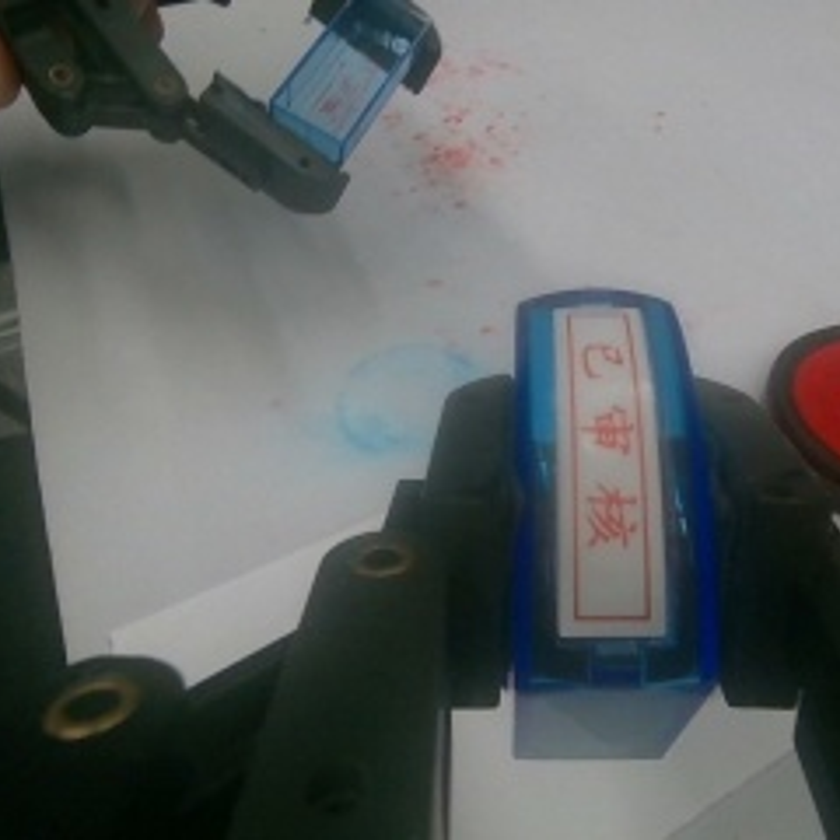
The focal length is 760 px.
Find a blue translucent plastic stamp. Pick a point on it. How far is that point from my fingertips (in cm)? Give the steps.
Where the fingertips would meet: at (590, 464), depth: about 11.2 cm
Blue translucent plastic stamp: at (617, 551), depth: about 8.3 cm
Forward = object depth - fingertip depth = 8.3 - 11.2 = -2.9 cm
Right of the fingertips: about 0.1 cm
Down from the fingertips: about 0.8 cm
Straight-line distance = sqrt(forward^2 + right^2 + down^2) = sqrt((-2.9)^2 + 0.1^2 + 0.8^2) = 3.0 cm
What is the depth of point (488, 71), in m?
0.358
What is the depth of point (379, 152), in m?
0.314
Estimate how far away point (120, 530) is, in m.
0.203
